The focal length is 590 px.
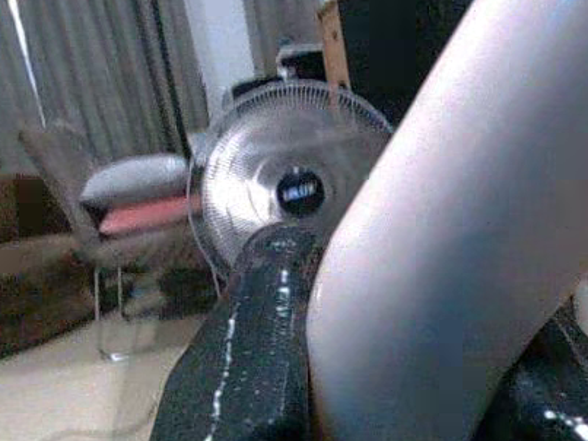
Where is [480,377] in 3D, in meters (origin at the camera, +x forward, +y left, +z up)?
(0.062, -0.020, -0.016)

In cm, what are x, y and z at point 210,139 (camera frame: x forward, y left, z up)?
(114.6, 16.0, 15.7)

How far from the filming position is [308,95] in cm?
112.3

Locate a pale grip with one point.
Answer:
[512, 187]

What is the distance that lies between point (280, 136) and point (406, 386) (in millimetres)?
1085

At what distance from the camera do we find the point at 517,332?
6.0cm

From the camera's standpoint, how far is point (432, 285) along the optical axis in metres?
0.058

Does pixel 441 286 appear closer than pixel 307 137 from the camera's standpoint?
Yes

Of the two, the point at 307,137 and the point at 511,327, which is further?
the point at 307,137

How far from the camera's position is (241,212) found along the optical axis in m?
1.114

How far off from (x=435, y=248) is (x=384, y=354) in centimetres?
1.2

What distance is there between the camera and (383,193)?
0.062m

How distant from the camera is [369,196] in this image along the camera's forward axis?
0.208 feet

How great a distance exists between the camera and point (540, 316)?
6.1 cm

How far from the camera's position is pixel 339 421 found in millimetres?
64

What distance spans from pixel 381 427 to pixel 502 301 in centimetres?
1.9
